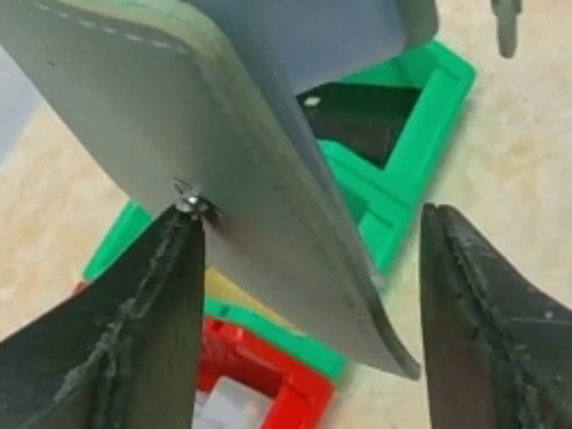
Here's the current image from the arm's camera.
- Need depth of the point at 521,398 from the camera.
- Estimated at 83 mm.
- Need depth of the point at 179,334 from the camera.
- Estimated at 115 mm.
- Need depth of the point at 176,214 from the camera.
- Estimated at 140 mm.
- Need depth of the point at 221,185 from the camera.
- Estimated at 132 mm.
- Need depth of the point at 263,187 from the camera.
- Estimated at 121 mm.
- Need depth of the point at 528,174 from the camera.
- Estimated at 629 mm.
